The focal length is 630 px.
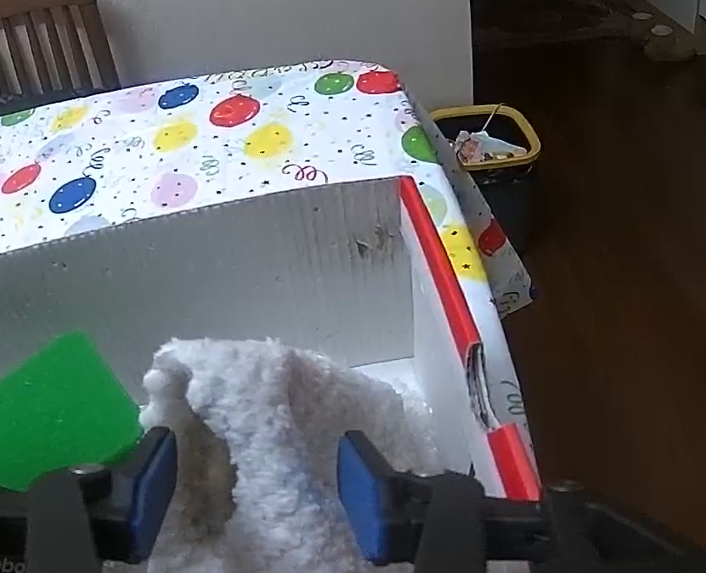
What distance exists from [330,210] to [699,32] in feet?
8.100

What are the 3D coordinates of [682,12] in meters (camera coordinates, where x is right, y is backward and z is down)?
(1.359, -2.124, -1.081)

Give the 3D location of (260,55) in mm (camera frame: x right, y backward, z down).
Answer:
(-180, -1233, -476)

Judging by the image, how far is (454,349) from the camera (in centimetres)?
18.5

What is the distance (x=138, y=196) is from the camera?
1.426 feet

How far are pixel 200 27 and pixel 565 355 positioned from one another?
974 mm

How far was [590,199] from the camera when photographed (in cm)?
153.9

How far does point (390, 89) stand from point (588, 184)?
4.071ft

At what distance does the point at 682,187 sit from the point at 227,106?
1.455 meters

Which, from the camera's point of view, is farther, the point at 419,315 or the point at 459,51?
the point at 459,51

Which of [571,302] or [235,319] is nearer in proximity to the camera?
[235,319]

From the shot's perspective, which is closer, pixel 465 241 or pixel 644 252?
pixel 465 241

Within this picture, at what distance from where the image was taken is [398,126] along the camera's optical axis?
46.5cm

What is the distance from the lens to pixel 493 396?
0.576ft

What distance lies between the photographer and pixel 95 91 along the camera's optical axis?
1.112 meters

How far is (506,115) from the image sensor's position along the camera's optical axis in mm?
1320

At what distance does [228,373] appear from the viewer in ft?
0.443

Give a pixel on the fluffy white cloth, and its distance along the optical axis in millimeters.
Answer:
[273,438], 127 millimeters
